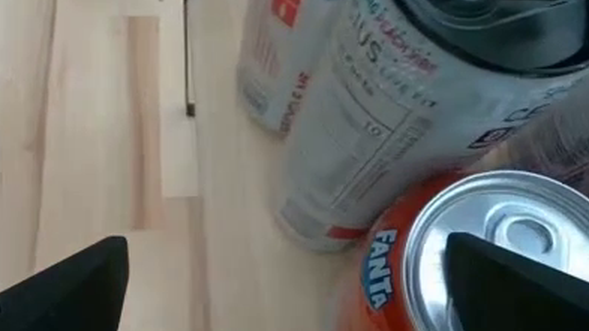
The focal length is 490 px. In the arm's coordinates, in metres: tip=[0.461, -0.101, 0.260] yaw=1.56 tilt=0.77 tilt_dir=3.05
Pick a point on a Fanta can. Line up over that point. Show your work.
Fanta can: pixel (385, 324)
Where the gripper would land: (250, 316)
Offset right in the picture ~ 0.024 m
Offset up in the picture ~ -0.015 m
Picture right, in the arm's axes = (cos(yaw), sin(yaw)) = (cos(1.56), sin(1.56)) = (0.011, 1.000)
Picture up, in the arm's axes = (-sin(yaw), cos(yaw)) = (-1.000, 0.011)
Move = offset right * picture right + offset up * picture up = 0.024 * (0.011, 1.000) + (-0.015) * (-1.000, 0.011) = (0.015, 0.024) m
Goal = tip + move = (0.461, -0.101) + (0.015, 0.024) = (0.476, -0.077) m
Length of the move = sqrt(0.015**2 + 0.024**2) = 0.028 m
Already lined up (within 0.02 m)? 0.028 >= 0.02, so no
